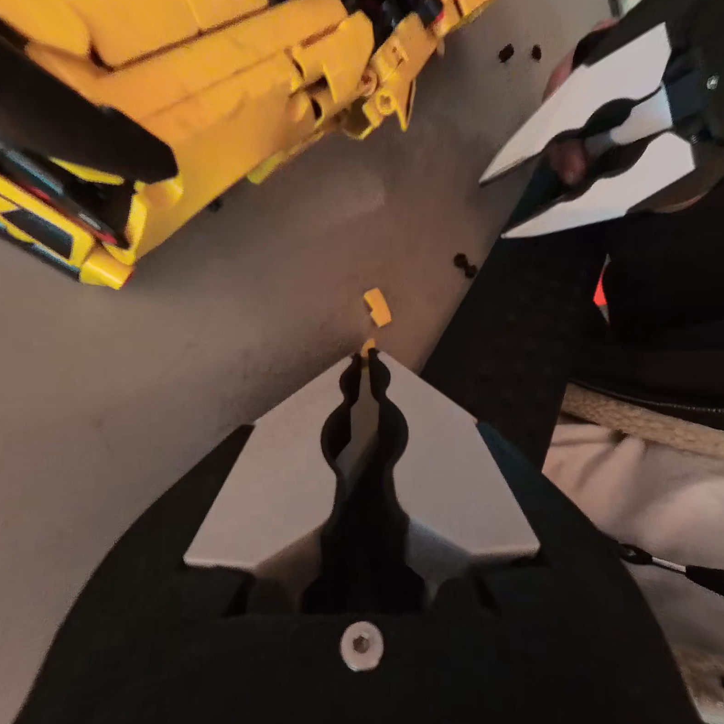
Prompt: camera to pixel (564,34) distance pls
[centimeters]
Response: 38.8 centimeters

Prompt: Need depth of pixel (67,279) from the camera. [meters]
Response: 0.103 meters

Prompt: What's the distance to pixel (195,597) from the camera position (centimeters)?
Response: 5.7 centimeters

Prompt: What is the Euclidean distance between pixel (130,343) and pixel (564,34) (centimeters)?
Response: 50.0 centimeters

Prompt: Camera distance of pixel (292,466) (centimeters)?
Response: 8.2 centimeters

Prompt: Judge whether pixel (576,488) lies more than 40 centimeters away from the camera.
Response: Nope

